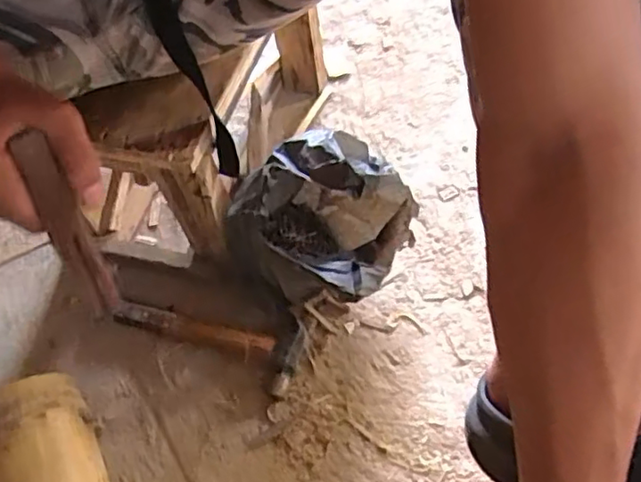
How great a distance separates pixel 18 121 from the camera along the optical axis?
363mm

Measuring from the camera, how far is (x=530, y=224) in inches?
10.49

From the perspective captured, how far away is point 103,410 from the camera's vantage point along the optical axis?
0.652m

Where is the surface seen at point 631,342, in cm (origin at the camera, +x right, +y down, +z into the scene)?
(13.6, 4.4, 27.5)

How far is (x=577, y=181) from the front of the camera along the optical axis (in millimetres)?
249

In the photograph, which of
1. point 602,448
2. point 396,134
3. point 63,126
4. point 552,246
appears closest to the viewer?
point 552,246

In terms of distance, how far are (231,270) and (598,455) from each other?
1.500ft

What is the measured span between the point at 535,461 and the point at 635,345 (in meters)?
0.080

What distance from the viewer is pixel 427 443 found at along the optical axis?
1.992 feet

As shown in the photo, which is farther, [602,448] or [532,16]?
[602,448]

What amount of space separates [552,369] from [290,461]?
39.2cm

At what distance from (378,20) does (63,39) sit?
1.856ft

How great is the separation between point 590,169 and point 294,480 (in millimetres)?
461

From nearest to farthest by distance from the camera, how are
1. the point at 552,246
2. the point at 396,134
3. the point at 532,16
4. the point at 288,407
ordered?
the point at 532,16, the point at 552,246, the point at 288,407, the point at 396,134

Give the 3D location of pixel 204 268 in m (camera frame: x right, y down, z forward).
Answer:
(-0.128, 0.030, 0.691)

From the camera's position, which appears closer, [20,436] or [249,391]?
[20,436]

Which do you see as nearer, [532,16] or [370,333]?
[532,16]

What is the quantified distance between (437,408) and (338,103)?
0.414 m

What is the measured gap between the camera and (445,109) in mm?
823

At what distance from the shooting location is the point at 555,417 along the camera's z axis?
11.50 inches

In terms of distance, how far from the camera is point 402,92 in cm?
83.6

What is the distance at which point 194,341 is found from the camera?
0.675 m

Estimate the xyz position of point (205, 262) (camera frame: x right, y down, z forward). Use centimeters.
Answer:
(-12.7, 2.4, 69.2)
